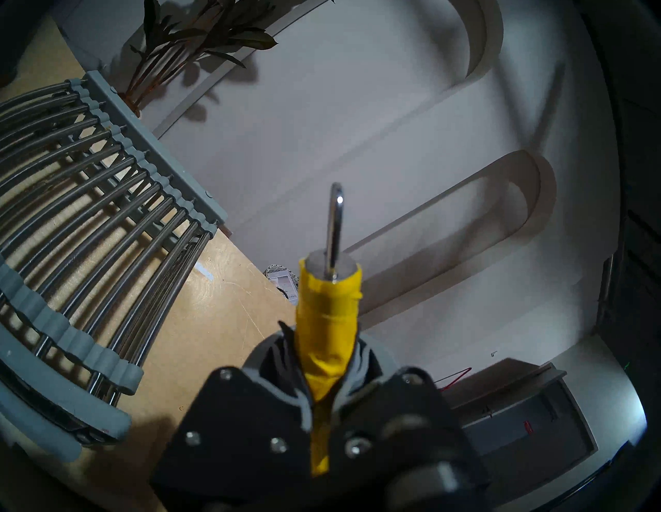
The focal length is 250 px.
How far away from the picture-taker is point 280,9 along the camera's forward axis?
1003 mm

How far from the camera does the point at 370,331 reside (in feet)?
7.057

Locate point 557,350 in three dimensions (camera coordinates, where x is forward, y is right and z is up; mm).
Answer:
(2979, 3328, -1387)

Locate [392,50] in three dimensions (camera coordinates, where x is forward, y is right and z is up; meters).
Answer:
(1.275, 0.385, 1.157)

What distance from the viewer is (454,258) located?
204.2cm

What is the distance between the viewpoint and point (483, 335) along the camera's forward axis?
89.98 inches

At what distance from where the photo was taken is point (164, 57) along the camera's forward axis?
1.024 metres

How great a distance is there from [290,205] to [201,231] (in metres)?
1.349

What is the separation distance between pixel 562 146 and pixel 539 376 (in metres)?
3.228

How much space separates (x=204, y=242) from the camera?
0.798ft

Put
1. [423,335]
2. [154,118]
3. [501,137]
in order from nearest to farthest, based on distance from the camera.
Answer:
[154,118] < [501,137] < [423,335]

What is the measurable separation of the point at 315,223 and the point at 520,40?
1.662m

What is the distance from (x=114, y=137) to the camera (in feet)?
0.622

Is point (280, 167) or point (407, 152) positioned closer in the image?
point (407, 152)

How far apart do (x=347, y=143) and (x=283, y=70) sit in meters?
0.563

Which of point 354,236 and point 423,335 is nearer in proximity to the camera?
point 354,236

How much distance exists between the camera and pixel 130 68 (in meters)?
1.071
